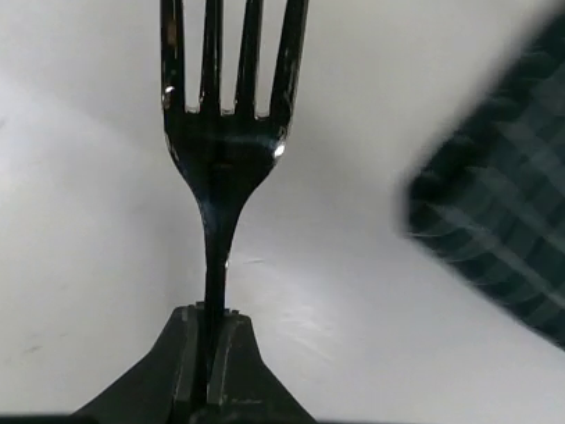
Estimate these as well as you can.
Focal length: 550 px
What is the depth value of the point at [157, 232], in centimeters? 18.8 centimeters.
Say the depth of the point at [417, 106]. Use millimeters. 187 millimeters.
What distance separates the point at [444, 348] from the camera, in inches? 9.4 inches.
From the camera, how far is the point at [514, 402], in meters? 0.262 meters.
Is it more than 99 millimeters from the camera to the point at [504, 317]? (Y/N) Y.
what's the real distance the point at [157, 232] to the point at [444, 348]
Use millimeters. 134 millimeters.
